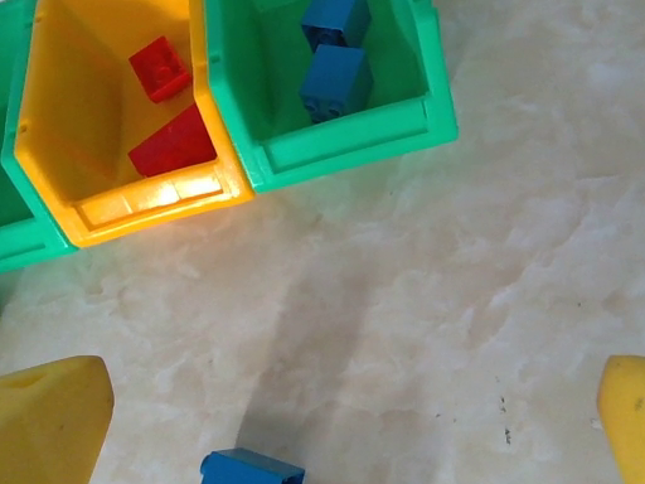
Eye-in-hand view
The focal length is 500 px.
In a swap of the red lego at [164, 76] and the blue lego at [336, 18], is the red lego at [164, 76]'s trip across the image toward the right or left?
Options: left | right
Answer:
right
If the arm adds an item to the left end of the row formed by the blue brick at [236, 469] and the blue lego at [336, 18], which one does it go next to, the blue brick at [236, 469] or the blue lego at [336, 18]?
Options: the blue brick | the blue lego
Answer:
the blue brick
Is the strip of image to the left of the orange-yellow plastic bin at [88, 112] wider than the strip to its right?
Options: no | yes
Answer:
no
